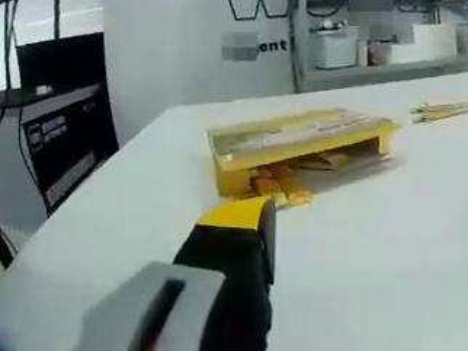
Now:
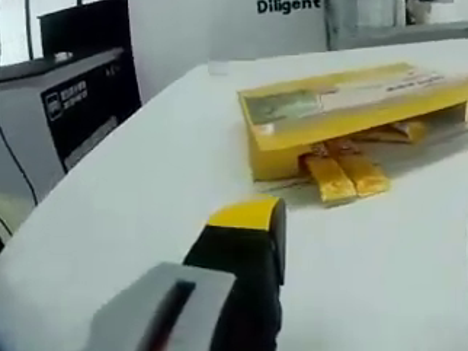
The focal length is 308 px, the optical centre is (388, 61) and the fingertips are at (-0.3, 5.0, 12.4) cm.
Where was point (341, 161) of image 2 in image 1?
[281, 183]
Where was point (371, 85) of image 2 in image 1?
[307, 126]
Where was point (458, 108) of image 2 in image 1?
[372, 143]
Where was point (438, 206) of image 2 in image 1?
[358, 221]
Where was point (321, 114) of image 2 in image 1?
[268, 146]
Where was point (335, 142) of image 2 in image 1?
[277, 167]
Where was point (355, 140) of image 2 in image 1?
[292, 167]
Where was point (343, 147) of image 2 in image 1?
[283, 172]
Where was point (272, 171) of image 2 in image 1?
[231, 188]
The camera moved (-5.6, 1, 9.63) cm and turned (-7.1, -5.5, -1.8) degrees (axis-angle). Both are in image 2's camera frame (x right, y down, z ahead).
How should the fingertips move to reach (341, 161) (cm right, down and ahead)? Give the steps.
Match in image 1: (281, 183)
Lens distortion: too large to triangulate
Estimated depth ≈ 24.7 cm
Right of the camera ≈ -4.0 cm
Down from the camera ≈ 8.4 cm
Offset = (right, down, depth) - fingertips = (-4.0, 8.4, 24.7) - (-0.3, 5.0, 12.4) = (-3.7, 3.4, 12.3) cm
Would the fingertips close on that exact spot? no
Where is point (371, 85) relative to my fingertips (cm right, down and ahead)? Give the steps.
Match in image 1: (307, 126)
Lens distortion: too large to triangulate
Estimated depth ≈ 34.7 cm
Right of the camera = (x - centre x) × depth / focal length = (371 - 388) × 34.7 / 308 = -1.9 cm
Down from the camera = (y - centre y) × depth / focal length = (85 - 61) × 34.7 / 308 = 2.7 cm
Offset = (right, down, depth) - fingertips = (-1.9, 2.7, 34.7) - (-0.3, 5.0, 12.4) = (-1.6, -2.3, 22.3) cm
Would the fingertips close on that exact spot? no
